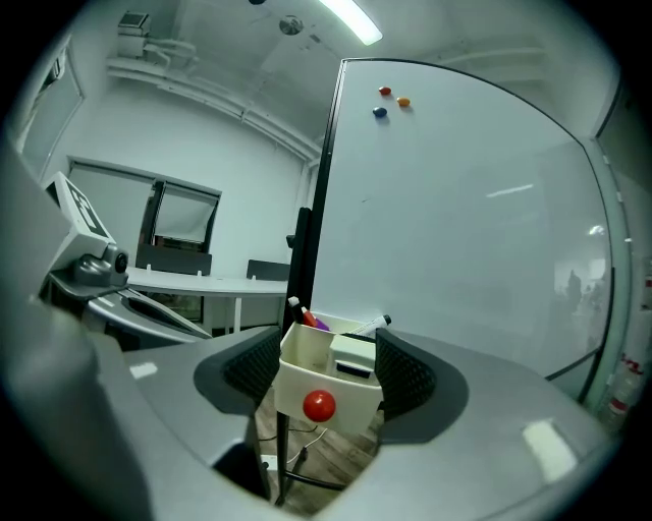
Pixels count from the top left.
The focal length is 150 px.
Q1. how far is the eraser @ (x=352, y=356) from the box @ (x=307, y=379) in real life
Reply in plain English.
A1. Close to 5.2 centimetres.

Q2. Between the spot at (x=297, y=114) and the box @ (x=307, y=379), which is at greater depth? Reply in plain English.
A2. That would be the spot at (x=297, y=114).

Q3. Camera-to-spot at (x=419, y=275) range? Reply in plain English.
A3. 20.4 centimetres or so.

Q4. Compared with the spot at (x=440, y=322), is the eraser @ (x=352, y=356) closer to the camera? Reply YES or NO.
A4. YES.

